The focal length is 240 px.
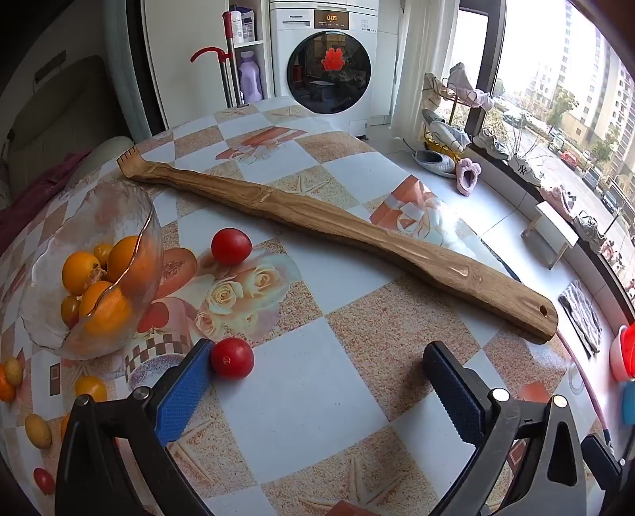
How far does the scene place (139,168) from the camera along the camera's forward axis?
0.224 meters

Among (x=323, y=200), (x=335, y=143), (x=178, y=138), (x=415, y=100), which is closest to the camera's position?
(x=323, y=200)

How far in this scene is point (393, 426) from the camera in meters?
0.091

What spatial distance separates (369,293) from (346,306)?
0.015m

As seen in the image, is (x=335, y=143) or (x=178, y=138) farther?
(x=178, y=138)

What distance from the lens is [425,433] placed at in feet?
0.288

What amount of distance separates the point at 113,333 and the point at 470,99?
1433 millimetres

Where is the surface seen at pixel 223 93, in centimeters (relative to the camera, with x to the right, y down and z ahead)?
(-31.1, -57.4, 59.4)

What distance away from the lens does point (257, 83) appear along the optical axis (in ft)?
3.014

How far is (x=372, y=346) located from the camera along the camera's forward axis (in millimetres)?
115

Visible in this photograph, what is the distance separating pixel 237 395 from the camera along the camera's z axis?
100 millimetres

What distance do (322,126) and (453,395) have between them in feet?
0.971

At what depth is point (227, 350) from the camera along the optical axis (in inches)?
3.89

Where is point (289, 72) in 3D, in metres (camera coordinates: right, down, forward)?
(-0.143, -0.937, 0.873)

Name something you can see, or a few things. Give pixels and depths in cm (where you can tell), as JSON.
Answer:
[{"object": "clear glass bowl", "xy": [48, 318]}, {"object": "red tomato", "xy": [231, 358], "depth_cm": 9.7}, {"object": "washing machine", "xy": [330, 60], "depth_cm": 88.1}, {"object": "long wooden back scratcher", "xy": [337, 234], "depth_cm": 14.4}]

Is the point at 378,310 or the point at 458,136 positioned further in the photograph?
the point at 458,136

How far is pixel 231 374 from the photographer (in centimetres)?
9.8

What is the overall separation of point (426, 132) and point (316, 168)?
141.5 centimetres
